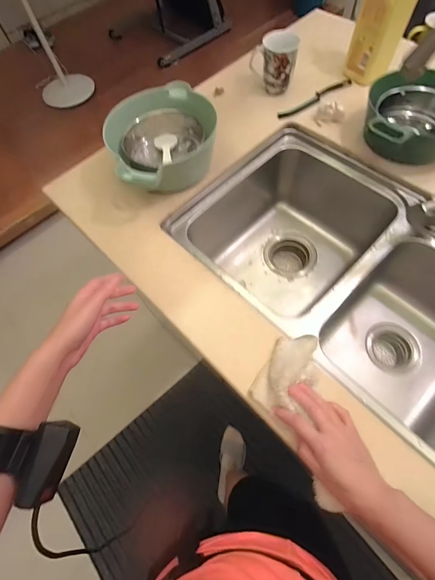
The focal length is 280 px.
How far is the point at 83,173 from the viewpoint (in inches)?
25.23

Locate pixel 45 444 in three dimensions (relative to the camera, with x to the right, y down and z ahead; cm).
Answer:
(-16.1, 14.5, 26.7)

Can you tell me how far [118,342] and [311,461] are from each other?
1.528m

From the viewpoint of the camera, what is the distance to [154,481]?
4.138 feet

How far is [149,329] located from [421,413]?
1.457 meters

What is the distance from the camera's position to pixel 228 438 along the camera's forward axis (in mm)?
1249

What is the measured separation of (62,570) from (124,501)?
1.142ft

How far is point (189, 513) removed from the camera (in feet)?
3.900

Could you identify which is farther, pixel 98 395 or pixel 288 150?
pixel 98 395

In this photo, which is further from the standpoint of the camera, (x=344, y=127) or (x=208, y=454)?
(x=208, y=454)

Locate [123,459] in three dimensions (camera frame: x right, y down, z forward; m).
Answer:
(-0.422, 0.765, 1.282)

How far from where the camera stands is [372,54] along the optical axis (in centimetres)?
68.9

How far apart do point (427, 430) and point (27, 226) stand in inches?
80.04

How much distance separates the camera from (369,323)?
0.666 m

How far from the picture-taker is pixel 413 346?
0.653m

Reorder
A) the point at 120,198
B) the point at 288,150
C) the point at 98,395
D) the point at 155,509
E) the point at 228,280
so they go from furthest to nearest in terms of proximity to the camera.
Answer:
1. the point at 98,395
2. the point at 155,509
3. the point at 288,150
4. the point at 120,198
5. the point at 228,280

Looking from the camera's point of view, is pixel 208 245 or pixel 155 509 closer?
pixel 208 245

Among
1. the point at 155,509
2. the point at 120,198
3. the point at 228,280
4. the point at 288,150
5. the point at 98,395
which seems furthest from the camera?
the point at 98,395

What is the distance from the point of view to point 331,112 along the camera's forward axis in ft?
2.180

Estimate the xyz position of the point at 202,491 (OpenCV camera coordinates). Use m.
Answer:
(-0.064, 0.860, 1.219)

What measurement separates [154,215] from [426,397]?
0.687 metres

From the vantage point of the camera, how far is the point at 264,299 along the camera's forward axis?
73.8 cm

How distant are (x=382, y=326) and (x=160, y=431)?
3.596 feet
